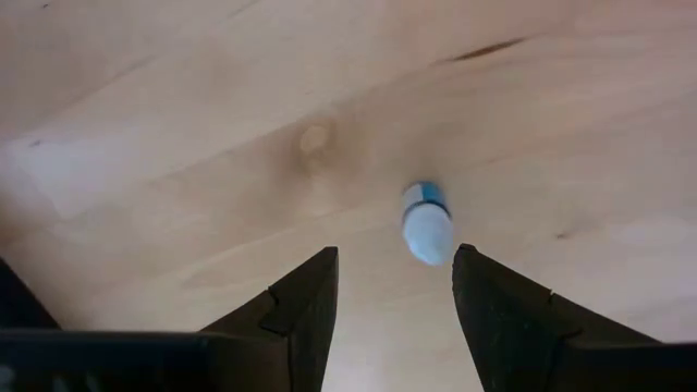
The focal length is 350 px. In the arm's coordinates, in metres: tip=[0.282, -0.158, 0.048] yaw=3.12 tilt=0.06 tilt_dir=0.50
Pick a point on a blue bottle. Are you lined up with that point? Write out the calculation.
Blue bottle: at (426, 221)
Going straight down, the gripper lands at: (380, 196)
Offset right in the image ≈ 0.016 m
Offset up in the image ≈ 0.002 m
Image right, in the arm's axes = (cos(yaw), sin(yaw)) = (cos(3.12), sin(3.12)) = (-1.000, 0.022)
Image up, in the arm's axes = (-sin(yaw), cos(yaw)) = (-0.022, -1.000)
Move = offset right × image right + offset up × image up = 0.016 × (-1.000, 0.022) + 0.002 × (-0.022, -1.000) = (-0.016, -0.002) m
New position = tip + move = (0.282, -0.158) + (-0.016, -0.002) = (0.266, -0.160) m
Distance to move = √((-0.016)² + (-0.002)²) = 0.016 m
Lined up (within 0.02 m)? 0.016 < 0.02, so yes
